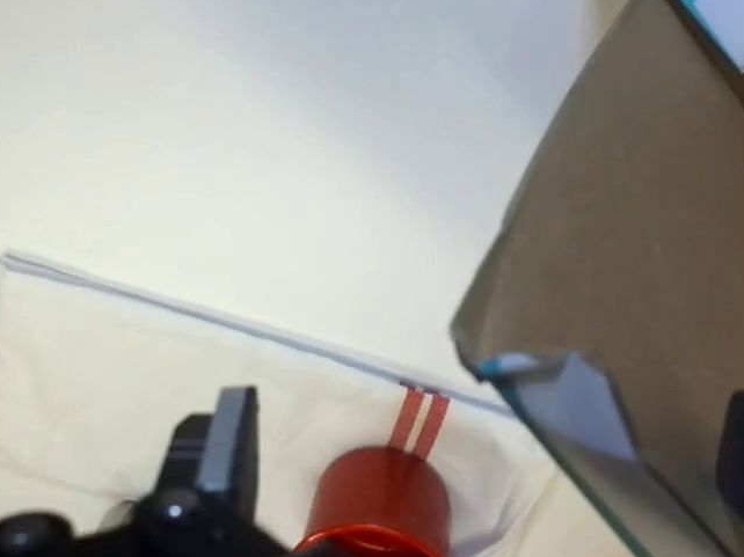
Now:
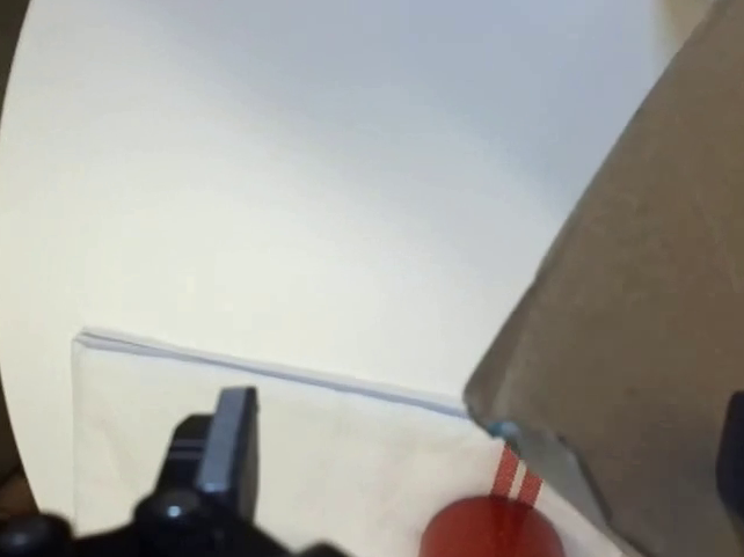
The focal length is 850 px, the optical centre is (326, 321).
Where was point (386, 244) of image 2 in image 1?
[309, 199]
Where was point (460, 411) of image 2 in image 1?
[366, 366]
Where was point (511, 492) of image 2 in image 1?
[407, 446]
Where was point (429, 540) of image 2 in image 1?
[324, 484]
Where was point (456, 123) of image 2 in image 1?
[386, 88]
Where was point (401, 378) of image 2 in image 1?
[313, 329]
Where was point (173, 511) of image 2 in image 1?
on the gripper
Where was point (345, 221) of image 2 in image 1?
[272, 173]
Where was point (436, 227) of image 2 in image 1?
[358, 188]
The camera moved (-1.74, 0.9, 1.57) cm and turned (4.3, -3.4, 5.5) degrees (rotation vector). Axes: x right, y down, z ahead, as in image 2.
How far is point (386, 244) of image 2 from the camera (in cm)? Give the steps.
In image 1: (309, 199)
Lens distortion: small
Corrected for the turn = (309, 199) rotated by (-4.3, 3.4, -5.5) degrees = (351, 263)
Parallax in x = 351 − 386 = -35 px
Pixels from centre = 351 − 326 = 25 px
Depth = (focal length × move right − pixels from centre × move ahead) / parallax = (850 × (-1.74) − 25 × 1.57) / (-35) = (-1479 − 39.25) / (-35) = -1518.25 / (-35) = 43.4 cm
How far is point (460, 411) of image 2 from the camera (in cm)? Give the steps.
In image 1: (366, 366)
Lens distortion: small
Corrected for the turn = (366, 366) rotated by (-4.3, 3.4, -5.5) degrees = (424, 424)
Parallax in x = 424 − 460 = -36 px
Pixels from centre = 424 − 326 = 98 px
Depth = (focal length × move right − pixels from centre × move ahead) / parallax = (850 × (-1.74) − 98 × 1.57) / (-36) = (-1479 − 153.86) / (-36) = -1632.86 / (-36) = 45.4 cm
